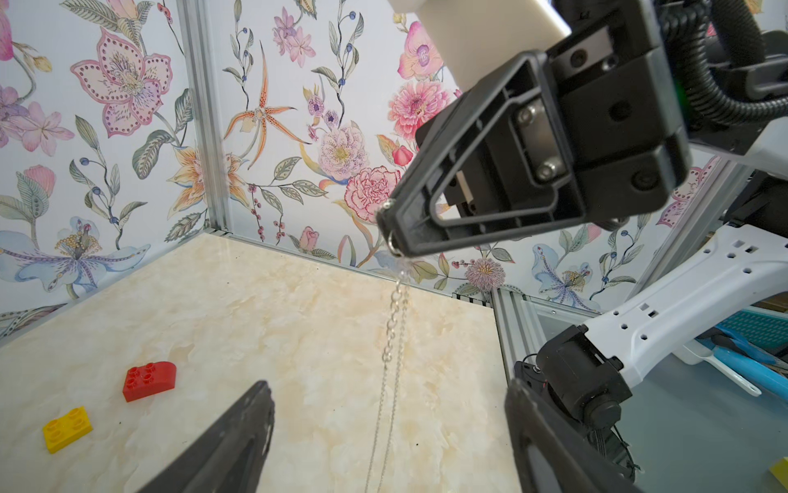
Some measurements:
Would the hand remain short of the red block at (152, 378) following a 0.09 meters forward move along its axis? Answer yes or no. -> yes
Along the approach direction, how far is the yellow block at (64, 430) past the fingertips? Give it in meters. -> 0.116
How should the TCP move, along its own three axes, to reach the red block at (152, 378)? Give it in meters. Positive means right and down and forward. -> (-0.299, 0.214, 0.173)
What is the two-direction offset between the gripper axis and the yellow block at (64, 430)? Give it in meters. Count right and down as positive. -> (-0.351, 0.217)
